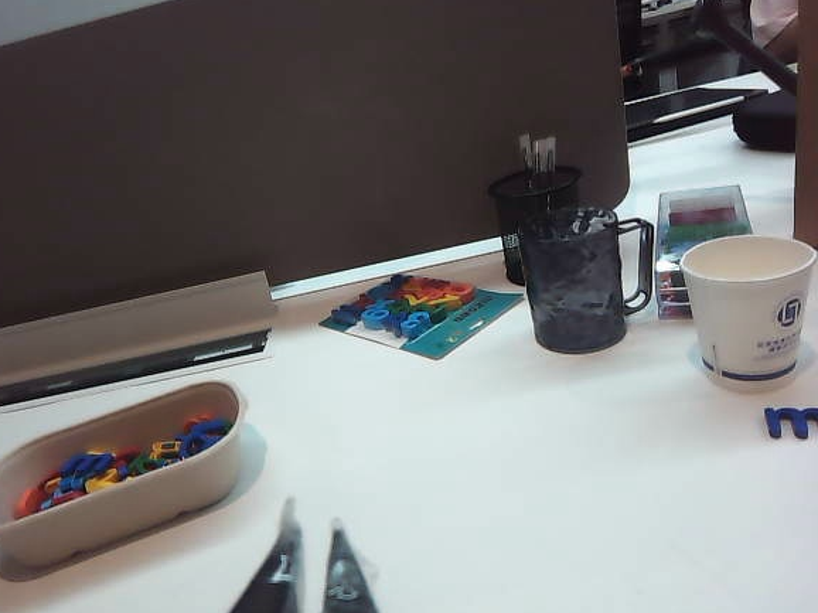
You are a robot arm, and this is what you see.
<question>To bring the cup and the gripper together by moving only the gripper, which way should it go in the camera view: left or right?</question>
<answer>right</answer>
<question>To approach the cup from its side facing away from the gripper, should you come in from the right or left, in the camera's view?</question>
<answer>right</answer>
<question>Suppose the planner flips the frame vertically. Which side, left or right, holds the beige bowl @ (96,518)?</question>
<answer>left</answer>
